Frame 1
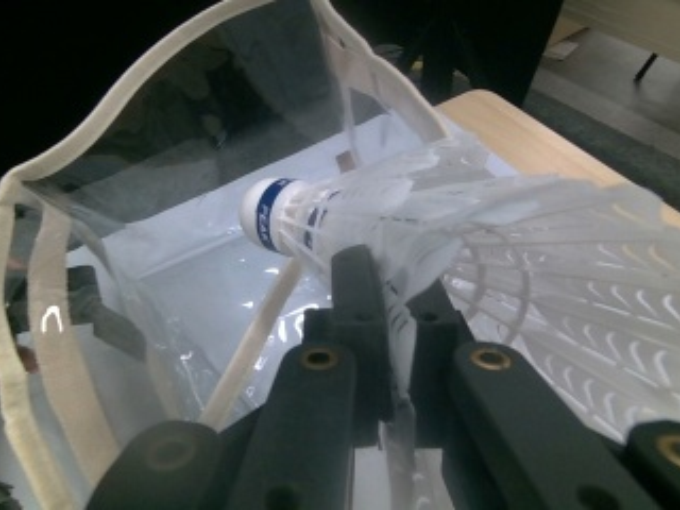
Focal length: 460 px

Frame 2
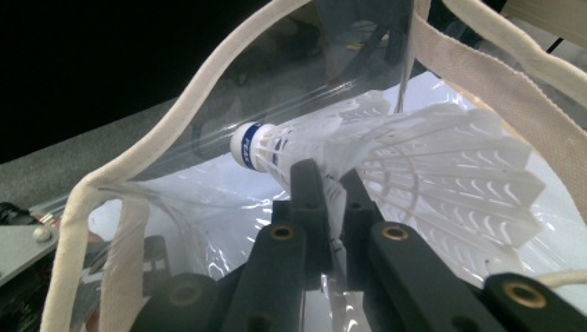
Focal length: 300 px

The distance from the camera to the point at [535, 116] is sixteen centimetres.
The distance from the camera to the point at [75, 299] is eleven centimetres.
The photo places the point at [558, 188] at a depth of thirty-one centimetres.
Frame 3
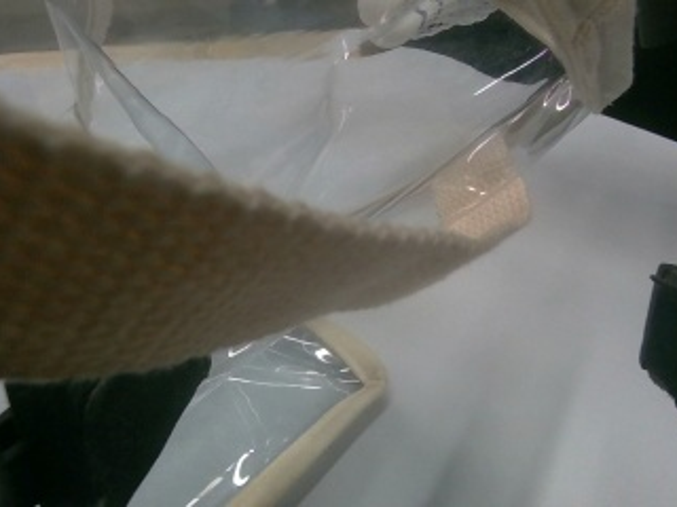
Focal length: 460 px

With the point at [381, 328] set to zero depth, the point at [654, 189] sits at eighteen centimetres.
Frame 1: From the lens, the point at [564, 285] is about fifteen centimetres away.
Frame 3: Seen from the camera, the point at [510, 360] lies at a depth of twenty centimetres.
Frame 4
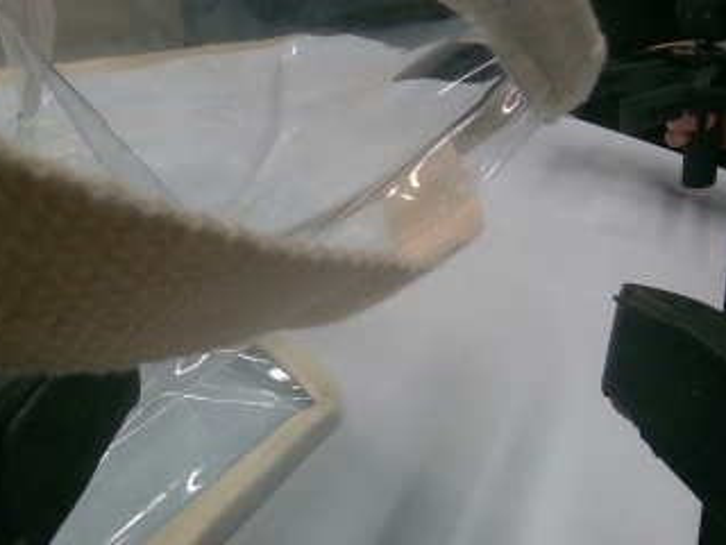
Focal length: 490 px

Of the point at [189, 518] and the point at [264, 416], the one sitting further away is the point at [264, 416].
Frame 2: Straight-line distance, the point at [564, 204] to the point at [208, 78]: thirty-six centimetres.
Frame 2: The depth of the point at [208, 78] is fourteen centimetres.
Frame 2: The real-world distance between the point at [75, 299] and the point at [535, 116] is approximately twenty-three centimetres.
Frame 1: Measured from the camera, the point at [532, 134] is fifty-three centimetres away.
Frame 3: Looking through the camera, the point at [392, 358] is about twenty centimetres away.
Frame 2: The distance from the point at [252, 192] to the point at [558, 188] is thirty-two centimetres.
